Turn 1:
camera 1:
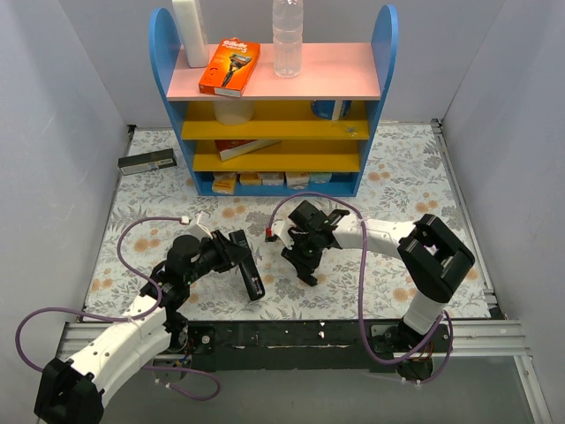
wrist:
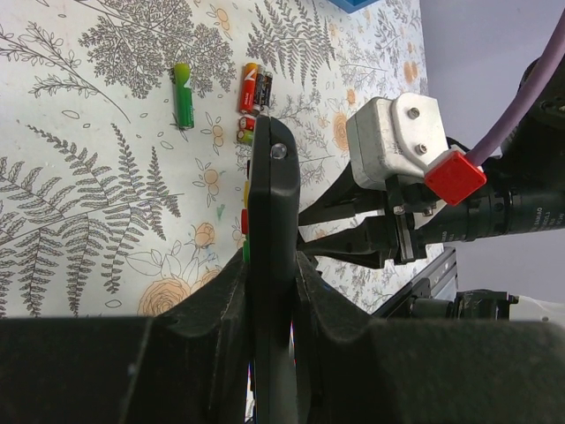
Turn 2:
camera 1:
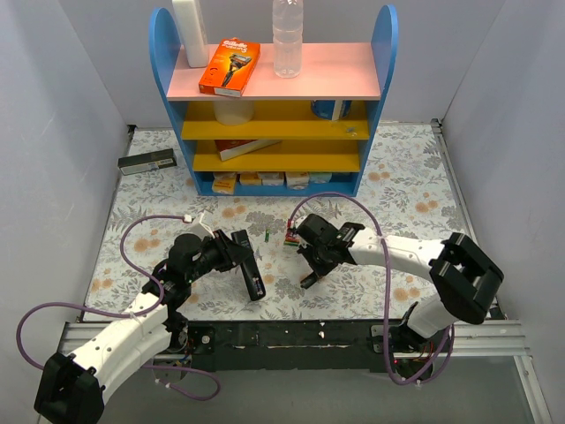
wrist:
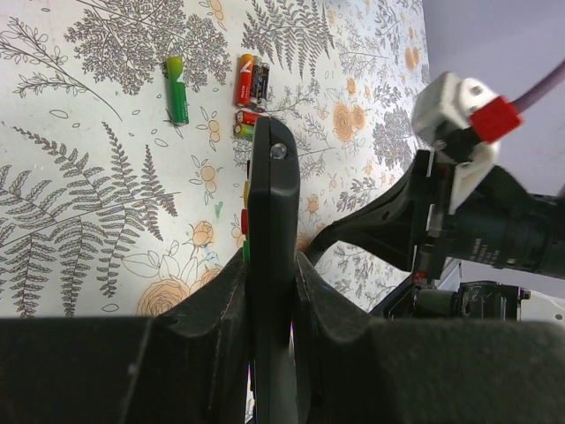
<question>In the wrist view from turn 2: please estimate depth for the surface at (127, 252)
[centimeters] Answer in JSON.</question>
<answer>{"value_cm": 20.4}</answer>
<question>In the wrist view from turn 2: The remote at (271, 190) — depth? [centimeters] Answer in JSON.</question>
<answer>{"value_cm": 8.0}</answer>
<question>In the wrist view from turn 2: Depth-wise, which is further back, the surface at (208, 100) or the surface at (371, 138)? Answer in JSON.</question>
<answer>{"value": "surface at (371, 138)"}</answer>
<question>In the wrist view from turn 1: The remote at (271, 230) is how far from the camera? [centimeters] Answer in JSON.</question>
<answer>{"value_cm": 8.5}</answer>
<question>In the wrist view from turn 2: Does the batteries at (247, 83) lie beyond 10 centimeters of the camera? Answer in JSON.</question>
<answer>{"value": true}</answer>
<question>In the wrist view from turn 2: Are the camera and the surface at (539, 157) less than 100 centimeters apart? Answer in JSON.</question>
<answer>{"value": true}</answer>
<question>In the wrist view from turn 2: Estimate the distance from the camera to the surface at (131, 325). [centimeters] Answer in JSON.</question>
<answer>{"value_cm": 3.3}</answer>
